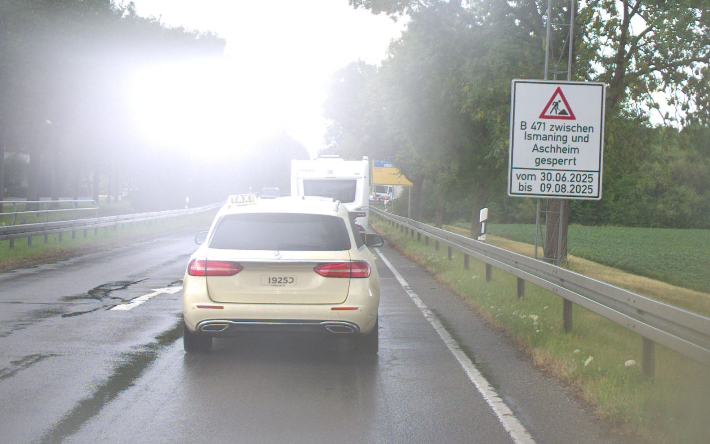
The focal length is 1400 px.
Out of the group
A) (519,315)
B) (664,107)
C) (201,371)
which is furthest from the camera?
(664,107)

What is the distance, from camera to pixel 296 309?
39.9 feet

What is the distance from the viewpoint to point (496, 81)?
3140 cm

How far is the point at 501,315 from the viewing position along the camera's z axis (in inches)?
665

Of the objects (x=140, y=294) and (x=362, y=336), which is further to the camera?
(x=140, y=294)

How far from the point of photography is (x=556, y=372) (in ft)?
39.2

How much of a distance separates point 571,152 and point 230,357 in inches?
726

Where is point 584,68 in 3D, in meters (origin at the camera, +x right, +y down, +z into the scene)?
(6.08, -4.03, 36.95)

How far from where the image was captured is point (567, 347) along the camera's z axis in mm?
13068

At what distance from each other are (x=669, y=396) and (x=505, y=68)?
75.8ft

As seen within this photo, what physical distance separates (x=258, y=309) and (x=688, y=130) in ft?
76.9

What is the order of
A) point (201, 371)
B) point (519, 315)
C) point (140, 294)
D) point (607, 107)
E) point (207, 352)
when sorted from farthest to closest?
point (607, 107), point (140, 294), point (519, 315), point (207, 352), point (201, 371)

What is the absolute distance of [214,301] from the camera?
12.2 metres

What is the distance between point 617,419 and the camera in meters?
8.93

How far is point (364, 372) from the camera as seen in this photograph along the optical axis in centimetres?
1217

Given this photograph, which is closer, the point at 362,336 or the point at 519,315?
the point at 362,336

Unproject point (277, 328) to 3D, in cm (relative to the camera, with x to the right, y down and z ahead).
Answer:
(-67, 91, 1205)

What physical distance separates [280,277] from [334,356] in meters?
0.83

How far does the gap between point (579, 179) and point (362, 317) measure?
18385 mm

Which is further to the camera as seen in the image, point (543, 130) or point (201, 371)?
point (543, 130)

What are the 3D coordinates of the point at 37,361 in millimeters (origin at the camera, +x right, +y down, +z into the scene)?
(-2871, 1252, 12640)

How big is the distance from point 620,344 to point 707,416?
17.1 ft

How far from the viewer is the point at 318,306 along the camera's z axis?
480 inches
